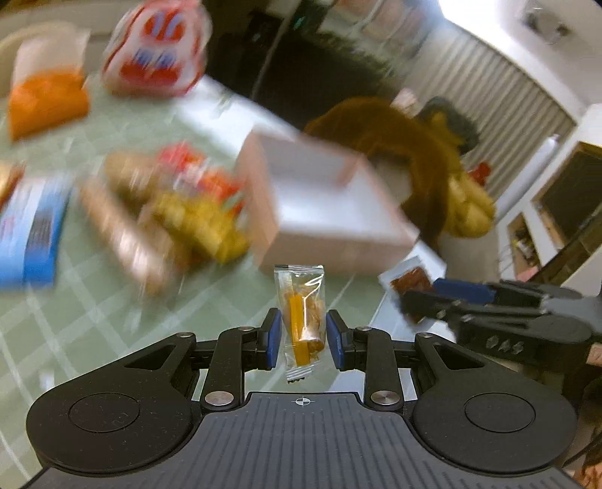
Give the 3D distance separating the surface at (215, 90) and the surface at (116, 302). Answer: 53.6 cm
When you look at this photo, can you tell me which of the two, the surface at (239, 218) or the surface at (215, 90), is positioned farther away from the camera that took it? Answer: the surface at (215, 90)
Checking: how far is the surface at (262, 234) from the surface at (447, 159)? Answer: 66.8 cm
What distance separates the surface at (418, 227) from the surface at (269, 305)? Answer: 57.8 cm
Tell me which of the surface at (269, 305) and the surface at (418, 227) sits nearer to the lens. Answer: the surface at (269, 305)
